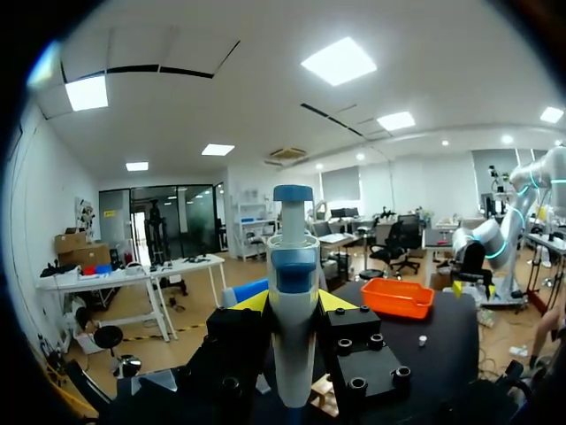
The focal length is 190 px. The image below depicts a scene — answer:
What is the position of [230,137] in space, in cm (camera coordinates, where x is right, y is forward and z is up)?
(-114.2, 307.7, 154.7)

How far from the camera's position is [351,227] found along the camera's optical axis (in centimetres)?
549.1

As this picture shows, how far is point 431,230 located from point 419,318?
92.92 inches

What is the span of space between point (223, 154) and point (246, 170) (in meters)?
1.244

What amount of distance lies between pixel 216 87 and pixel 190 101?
0.427 m

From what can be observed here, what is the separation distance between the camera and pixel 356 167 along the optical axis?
5.502 m

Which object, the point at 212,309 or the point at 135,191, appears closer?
the point at 212,309

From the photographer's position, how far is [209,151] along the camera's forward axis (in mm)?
3512

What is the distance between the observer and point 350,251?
15.534ft

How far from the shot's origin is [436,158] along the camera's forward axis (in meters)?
3.706

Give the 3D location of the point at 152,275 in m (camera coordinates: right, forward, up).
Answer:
(-1.240, 1.277, -0.477)

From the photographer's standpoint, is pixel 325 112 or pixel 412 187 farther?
pixel 412 187

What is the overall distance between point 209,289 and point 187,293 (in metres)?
0.394

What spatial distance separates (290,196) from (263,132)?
3.415 m

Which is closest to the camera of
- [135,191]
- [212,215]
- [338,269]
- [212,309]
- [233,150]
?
[212,309]

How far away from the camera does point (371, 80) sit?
5.165ft

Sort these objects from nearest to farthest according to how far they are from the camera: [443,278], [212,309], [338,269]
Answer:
[443,278], [212,309], [338,269]

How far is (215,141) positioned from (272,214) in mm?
2845

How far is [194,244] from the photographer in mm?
5289

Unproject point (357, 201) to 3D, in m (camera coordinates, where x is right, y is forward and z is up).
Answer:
(2.030, 5.601, 0.637)

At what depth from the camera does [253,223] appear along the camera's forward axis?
5.044 m

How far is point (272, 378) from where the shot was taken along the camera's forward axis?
1.187 ft

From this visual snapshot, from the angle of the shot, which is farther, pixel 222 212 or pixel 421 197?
pixel 222 212
